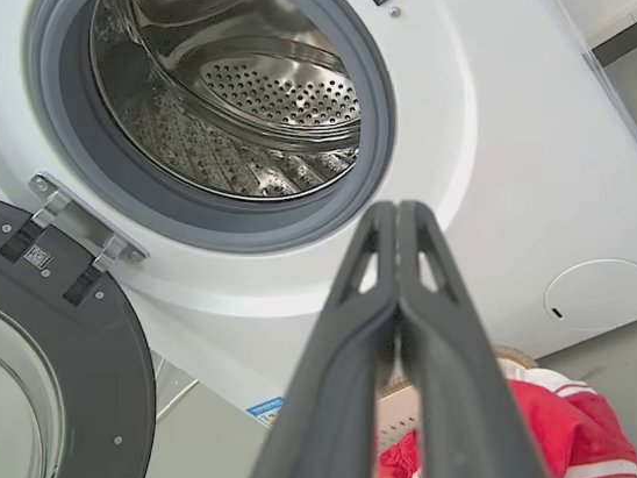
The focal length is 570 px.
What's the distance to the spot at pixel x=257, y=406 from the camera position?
81.8 cm.
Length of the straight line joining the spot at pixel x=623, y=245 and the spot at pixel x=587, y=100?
Around 17.4 cm, point to point.
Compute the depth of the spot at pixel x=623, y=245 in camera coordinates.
The depth is 53.8 cm.
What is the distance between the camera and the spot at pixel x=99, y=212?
I'd estimate 64.9 cm.
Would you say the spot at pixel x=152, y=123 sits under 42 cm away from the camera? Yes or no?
no
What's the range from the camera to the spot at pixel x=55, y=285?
Around 61.5 cm.
